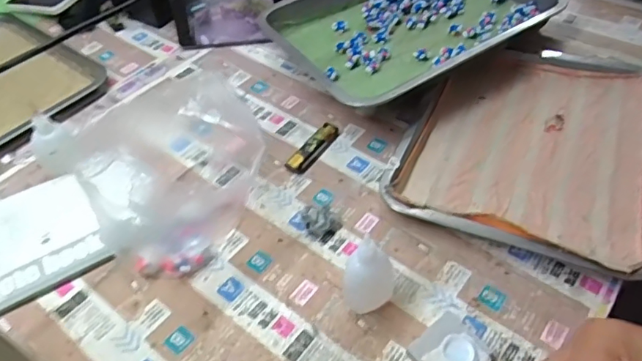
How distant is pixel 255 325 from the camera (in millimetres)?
449

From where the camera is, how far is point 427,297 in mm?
452

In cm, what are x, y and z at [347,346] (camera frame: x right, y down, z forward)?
(2.2, 13.6, 43.0)

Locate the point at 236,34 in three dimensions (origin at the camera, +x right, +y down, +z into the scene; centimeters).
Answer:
(-11.8, -20.6, 71.1)

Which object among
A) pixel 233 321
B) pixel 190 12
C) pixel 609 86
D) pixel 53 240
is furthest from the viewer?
pixel 190 12

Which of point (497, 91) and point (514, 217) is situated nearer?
point (514, 217)

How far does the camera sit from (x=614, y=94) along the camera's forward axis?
1.884ft

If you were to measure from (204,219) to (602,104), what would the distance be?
0.457 m

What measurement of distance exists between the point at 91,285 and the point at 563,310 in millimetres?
417

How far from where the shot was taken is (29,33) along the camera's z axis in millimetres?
759

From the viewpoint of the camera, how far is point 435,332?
42.1cm

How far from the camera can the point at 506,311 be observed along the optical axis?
43.5cm

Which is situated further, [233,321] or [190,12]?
[190,12]

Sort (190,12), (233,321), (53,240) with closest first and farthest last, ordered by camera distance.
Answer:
(233,321) < (53,240) < (190,12)

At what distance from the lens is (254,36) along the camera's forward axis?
0.710 metres

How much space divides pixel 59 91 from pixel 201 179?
264 mm

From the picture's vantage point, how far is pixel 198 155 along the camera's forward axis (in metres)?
0.592

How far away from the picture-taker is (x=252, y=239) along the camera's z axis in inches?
20.18

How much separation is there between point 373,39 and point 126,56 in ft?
1.152

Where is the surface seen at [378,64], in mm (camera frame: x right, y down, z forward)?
(72, -145, 626)

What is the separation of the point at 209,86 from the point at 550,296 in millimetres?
357

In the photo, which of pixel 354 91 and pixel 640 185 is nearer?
pixel 640 185

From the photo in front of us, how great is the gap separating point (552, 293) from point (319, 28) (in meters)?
0.441
